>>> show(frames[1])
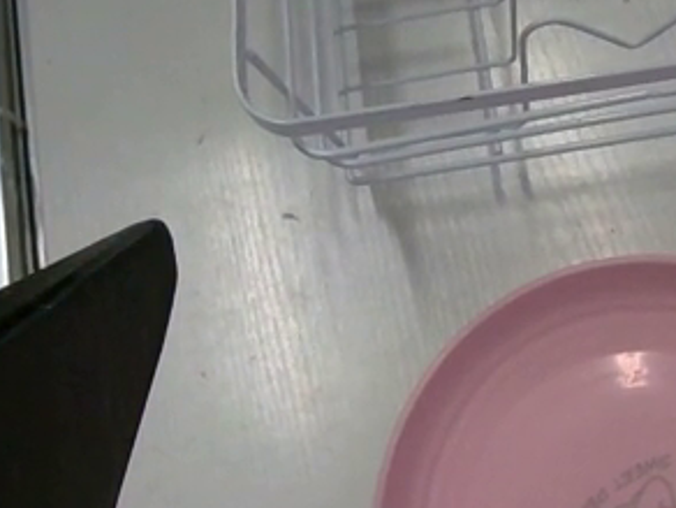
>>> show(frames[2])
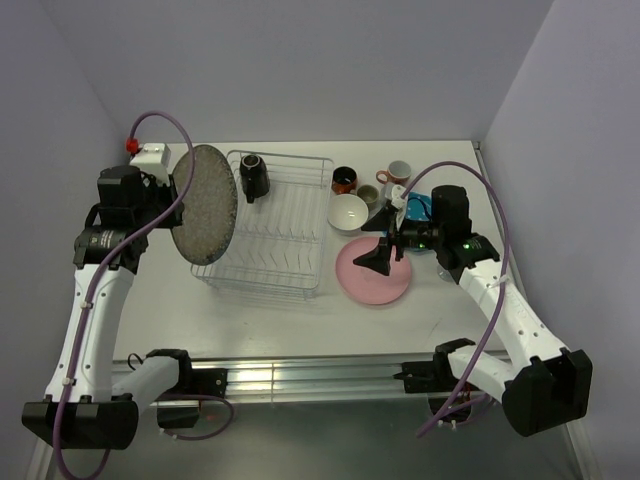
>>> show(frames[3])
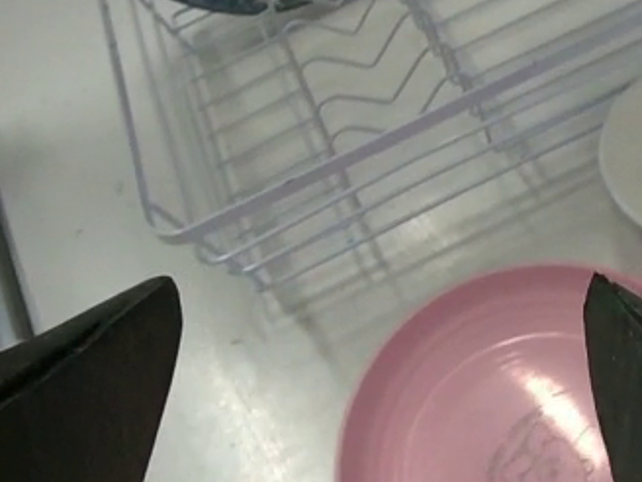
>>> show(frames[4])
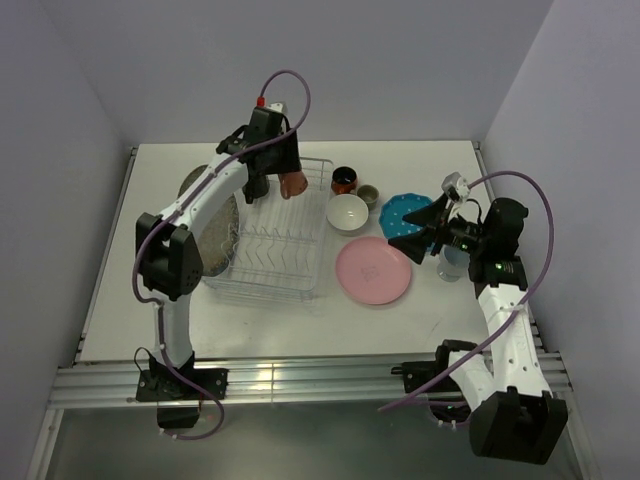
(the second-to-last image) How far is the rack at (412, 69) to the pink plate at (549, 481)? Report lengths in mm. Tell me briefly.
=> About 286 mm.
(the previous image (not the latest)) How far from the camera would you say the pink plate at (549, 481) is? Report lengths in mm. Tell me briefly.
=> About 358 mm.
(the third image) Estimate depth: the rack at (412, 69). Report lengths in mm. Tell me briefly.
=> 520 mm from the camera.
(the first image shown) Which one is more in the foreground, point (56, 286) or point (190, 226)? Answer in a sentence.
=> I'd say point (56, 286).
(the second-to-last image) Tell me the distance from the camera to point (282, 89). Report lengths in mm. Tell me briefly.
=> 555 mm or so.
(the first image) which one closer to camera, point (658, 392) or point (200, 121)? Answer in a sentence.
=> It looks like point (658, 392) is nearer.
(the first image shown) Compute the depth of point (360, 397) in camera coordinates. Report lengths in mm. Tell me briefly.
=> Roughly 373 mm.
